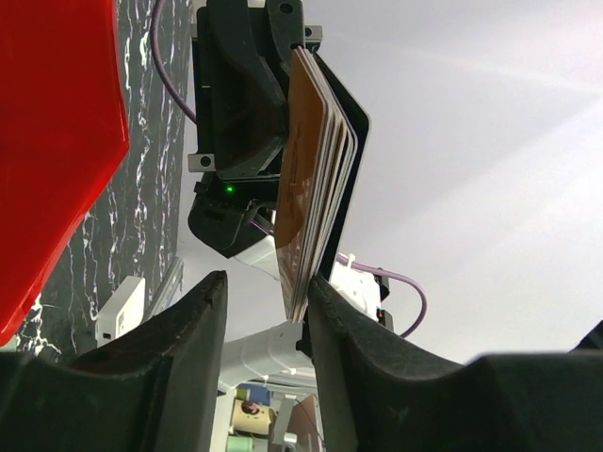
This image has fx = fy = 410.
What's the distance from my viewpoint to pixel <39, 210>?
Approximately 18.6 centimeters.

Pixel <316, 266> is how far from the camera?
Roughly 13.8 centimeters.

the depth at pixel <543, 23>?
The camera is 67.9 centimeters from pixel <543, 23>.

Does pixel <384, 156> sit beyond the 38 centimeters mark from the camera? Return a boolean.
True

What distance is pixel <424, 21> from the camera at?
Looks like 68.8 centimeters.

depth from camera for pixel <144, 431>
That's 5.6 centimeters.

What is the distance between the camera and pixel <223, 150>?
It's roughly 22.5 centimeters from the lens.

